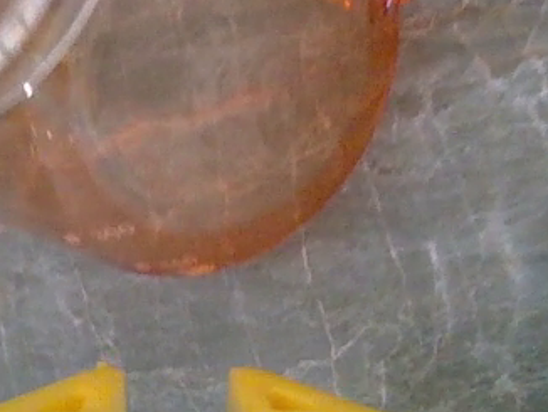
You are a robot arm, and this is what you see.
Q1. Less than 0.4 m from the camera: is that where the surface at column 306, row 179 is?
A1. Yes.

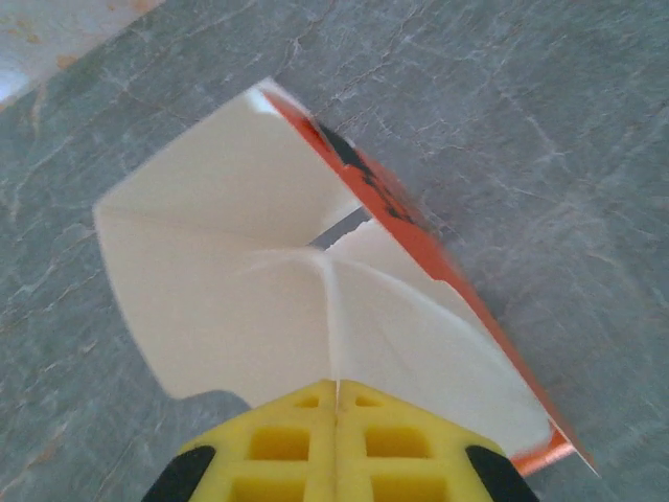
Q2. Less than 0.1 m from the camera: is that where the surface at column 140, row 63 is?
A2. No.

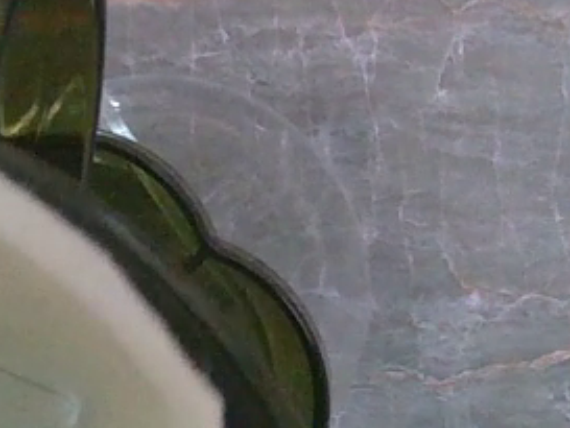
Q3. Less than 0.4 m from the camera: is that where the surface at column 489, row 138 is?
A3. Yes.

